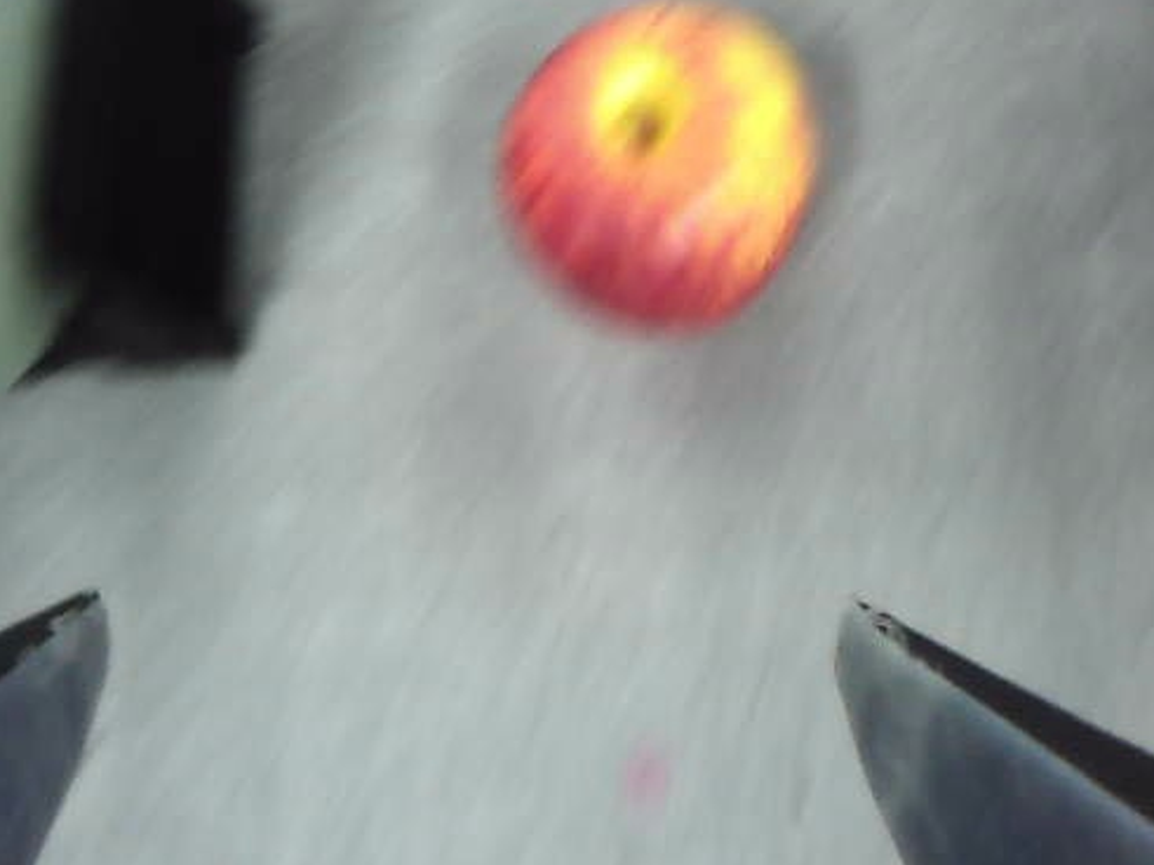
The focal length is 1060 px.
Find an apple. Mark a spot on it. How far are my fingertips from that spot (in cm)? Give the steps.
Where the fingertips would meet: at (504, 671), depth: about 12.3 cm
Apple: at (661, 161), depth: about 23.5 cm
Forward = object depth - fingertip depth = 23.5 - 12.3 = 11.2 cm
Right of the fingertips: about 3.6 cm
Down from the fingertips: about -8.6 cm
Total distance = sqrt(forward^2 + right^2 + down^2) = sqrt(11.2^2 + 3.6^2 + (-8.6)^2) = 14.6 cm
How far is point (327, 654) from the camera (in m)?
0.297
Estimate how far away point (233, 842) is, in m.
0.293
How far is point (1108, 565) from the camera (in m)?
0.251
